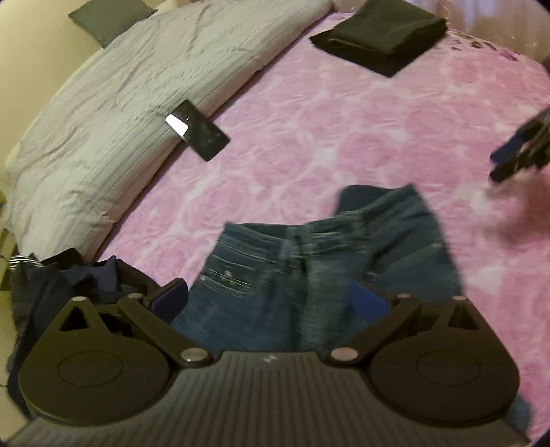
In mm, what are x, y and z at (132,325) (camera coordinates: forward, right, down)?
(73, -48, 36)

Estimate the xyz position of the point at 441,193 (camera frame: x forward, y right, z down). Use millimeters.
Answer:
(324, 258, -41)

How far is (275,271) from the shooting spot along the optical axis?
34.0cm

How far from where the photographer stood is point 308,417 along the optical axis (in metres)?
0.040

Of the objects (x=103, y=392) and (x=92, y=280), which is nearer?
(x=103, y=392)

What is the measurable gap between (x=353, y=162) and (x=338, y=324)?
0.261m

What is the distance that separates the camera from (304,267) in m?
0.329

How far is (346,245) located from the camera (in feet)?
1.055

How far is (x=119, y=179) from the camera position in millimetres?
491

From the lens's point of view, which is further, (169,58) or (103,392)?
(169,58)

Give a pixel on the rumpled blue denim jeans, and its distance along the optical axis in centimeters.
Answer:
(309, 261), 32.8 centimeters

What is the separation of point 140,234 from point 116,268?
0.308ft

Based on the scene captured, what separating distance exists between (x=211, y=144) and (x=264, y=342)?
41.4 centimetres

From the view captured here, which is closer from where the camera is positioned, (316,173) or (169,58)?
(316,173)

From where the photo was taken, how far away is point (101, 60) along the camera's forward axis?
0.794 meters

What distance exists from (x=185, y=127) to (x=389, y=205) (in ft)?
1.472

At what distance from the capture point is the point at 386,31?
438mm

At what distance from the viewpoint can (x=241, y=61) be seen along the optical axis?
577 millimetres
